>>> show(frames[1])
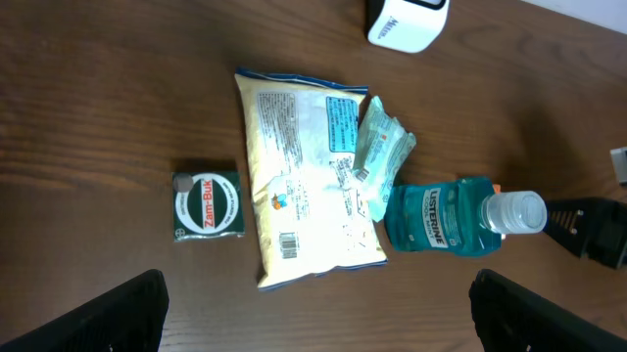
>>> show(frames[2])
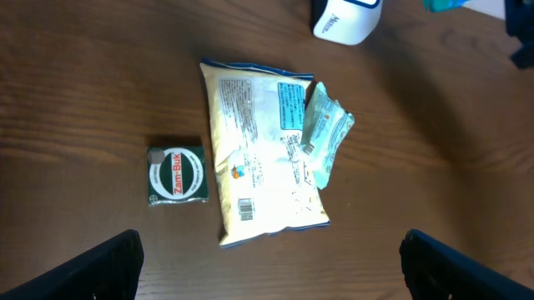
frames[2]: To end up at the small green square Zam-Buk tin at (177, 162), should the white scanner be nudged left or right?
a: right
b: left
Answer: b
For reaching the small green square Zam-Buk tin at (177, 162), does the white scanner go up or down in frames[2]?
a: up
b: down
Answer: b
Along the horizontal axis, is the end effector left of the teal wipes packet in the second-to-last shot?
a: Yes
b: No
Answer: a
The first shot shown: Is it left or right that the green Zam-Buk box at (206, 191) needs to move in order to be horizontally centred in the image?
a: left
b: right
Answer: b
